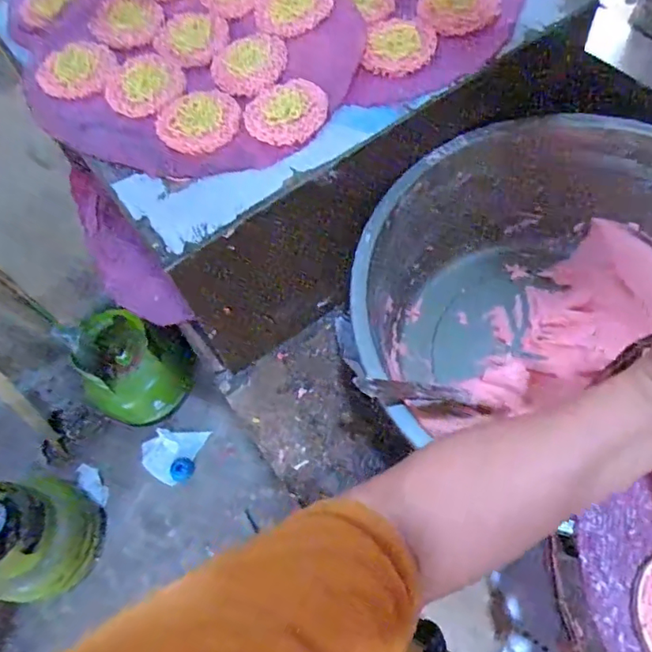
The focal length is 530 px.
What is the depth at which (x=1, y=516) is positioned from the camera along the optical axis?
3.456 ft

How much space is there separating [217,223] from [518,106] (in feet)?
1.116

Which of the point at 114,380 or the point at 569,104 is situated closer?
the point at 569,104

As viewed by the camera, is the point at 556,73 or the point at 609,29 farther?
the point at 609,29

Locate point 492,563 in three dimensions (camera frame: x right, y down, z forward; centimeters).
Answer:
(9.6, 13.7, 30.7)

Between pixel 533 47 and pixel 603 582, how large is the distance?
0.484 meters

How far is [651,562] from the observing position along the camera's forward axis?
1.162 feet

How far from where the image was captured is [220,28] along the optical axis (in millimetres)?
560

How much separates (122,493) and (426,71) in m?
1.269

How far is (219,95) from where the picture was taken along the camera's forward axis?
0.514 metres

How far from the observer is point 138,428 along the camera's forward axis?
146.4 cm

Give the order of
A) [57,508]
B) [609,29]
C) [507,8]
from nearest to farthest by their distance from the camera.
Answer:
[507,8]
[609,29]
[57,508]

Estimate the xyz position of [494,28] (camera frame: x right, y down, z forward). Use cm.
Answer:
(16.8, -29.7, 53.1)

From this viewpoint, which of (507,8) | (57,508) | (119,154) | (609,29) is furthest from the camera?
(57,508)

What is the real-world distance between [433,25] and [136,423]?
1245 millimetres

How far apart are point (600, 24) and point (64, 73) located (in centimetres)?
68.6

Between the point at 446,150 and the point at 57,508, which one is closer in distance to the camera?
the point at 446,150

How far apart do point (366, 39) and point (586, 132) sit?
26.1 cm

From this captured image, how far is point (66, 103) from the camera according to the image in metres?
0.516

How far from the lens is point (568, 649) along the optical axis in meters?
0.347

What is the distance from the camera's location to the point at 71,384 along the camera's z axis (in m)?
1.627

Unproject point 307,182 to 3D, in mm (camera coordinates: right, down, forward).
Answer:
(-16, -127, 471)

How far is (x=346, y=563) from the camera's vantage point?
9.94 inches
